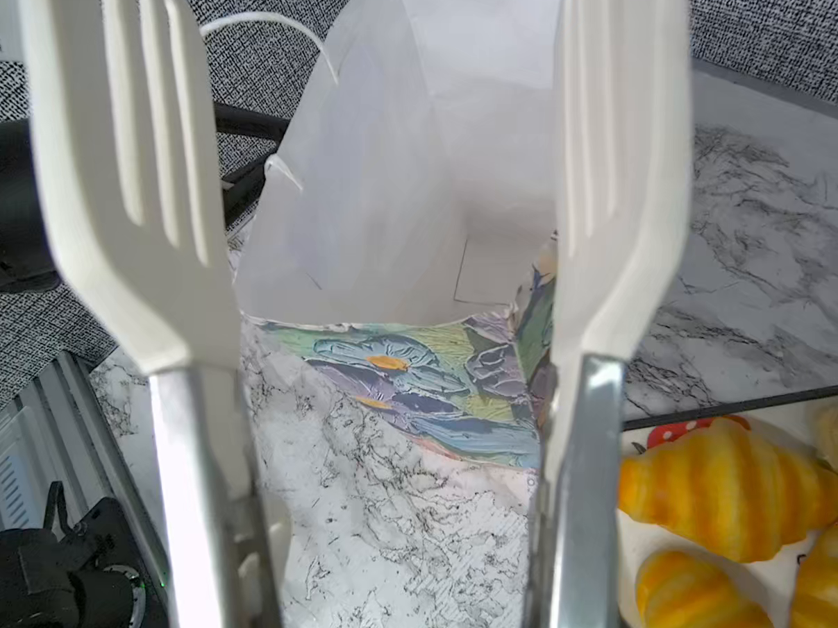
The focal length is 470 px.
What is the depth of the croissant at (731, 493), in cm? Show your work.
Real size ≈ 7.6 cm
Opposite edges: (708, 549), (757, 434)
Apparent size = √((757 − 708)² + (549 − 434)²) = 125 px
Distance from the camera = focal length × real size / apparent size = 470 × 7.6 / 125 = 28.6 cm
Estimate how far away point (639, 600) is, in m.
0.31
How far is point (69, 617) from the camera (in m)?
0.33
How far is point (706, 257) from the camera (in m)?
0.41
